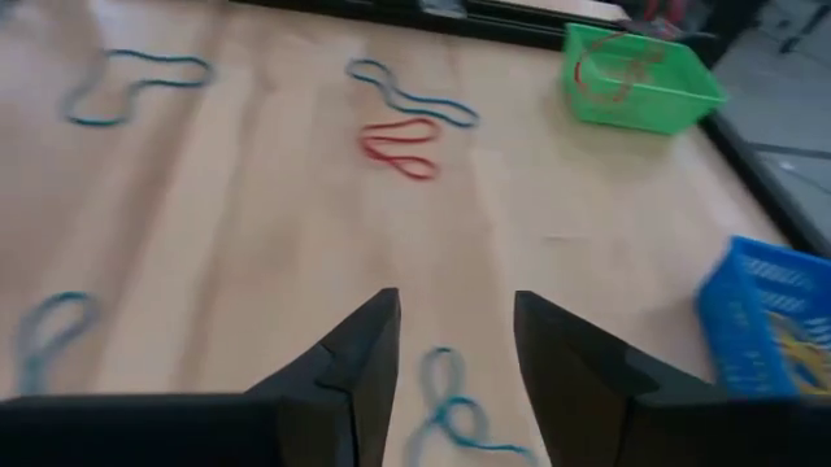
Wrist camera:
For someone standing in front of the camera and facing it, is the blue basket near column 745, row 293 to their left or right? Left
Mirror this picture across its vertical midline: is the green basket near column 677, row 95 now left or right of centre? Left
